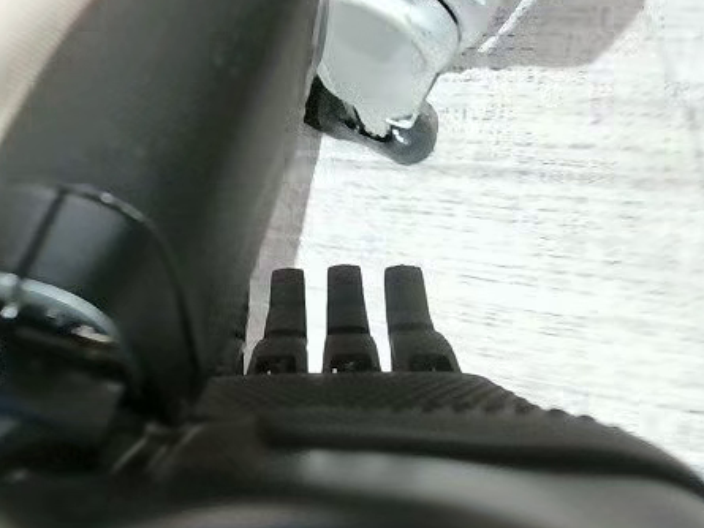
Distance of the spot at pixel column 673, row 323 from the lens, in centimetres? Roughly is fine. 54 centimetres.
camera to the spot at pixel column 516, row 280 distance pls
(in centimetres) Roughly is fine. 55 centimetres.
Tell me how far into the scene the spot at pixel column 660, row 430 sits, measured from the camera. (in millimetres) 542 millimetres.
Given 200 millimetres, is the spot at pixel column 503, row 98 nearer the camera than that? No.
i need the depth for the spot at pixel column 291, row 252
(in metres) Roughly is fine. 0.57 metres.
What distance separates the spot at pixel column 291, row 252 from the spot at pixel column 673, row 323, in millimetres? 394 millimetres.
